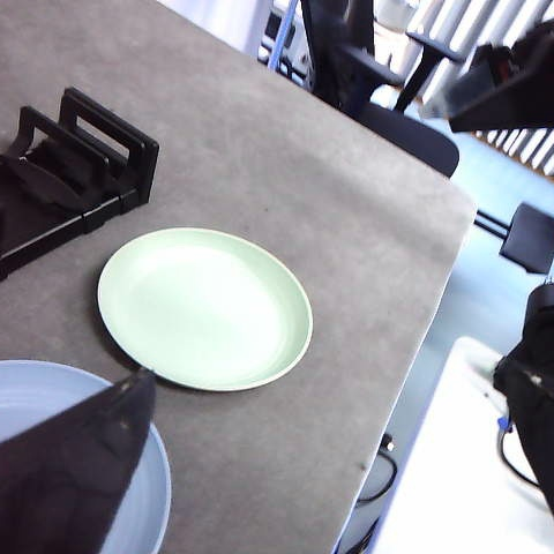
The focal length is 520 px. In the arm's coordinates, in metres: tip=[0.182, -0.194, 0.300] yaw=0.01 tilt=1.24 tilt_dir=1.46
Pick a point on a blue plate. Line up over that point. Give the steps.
Blue plate: pixel (23, 404)
Where the gripper would land: below the image
Gap right in the image ≈ -0.141 m
Gap up in the image ≈ 0.145 m
Image right, in the arm's axes = (cos(yaw), sin(yaw)) = (cos(0.01), sin(0.01)) = (1.000, 0.010)
Image up, in the arm's axes = (-sin(yaw), cos(yaw)) = (-0.010, 1.000)
Move = gap right × image right + gap up × image up = -0.141 × (1.000, 0.010) + 0.145 × (-0.010, 1.000) = (-0.142, 0.144) m
Target = tip + move = (0.182, -0.194) + (-0.142, 0.144) = (0.040, -0.050) m
Distance to move = √((-0.142)² + 0.144²) = 0.202 m
Already lined up (within 0.02 m)? 0.202 ≥ 0.02, so no
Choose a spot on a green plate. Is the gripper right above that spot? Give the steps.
Green plate: pixel (204, 307)
Where the gripper would land: below the image
Gap right in the image ≈ -0.034 m
Gap up in the image ≈ 0.288 m
Image right, in the arm's axes = (cos(yaw), sin(yaw)) = (cos(0.01), sin(0.01)) = (1.000, 0.010)
Image up, in the arm's axes = (-sin(yaw), cos(yaw)) = (-0.010, 1.000)
Move = gap right × image right + gap up × image up = -0.034 × (1.000, 0.010) + 0.288 × (-0.010, 1.000) = (-0.037, 0.288) m
Target = tip + move = (0.182, -0.194) + (-0.037, 0.288) = (0.145, 0.094) m
Distance to move = √((-0.037)² + 0.288²) = 0.290 m
Lined up (within 0.02 m)? 0.290 ≥ 0.02, so no
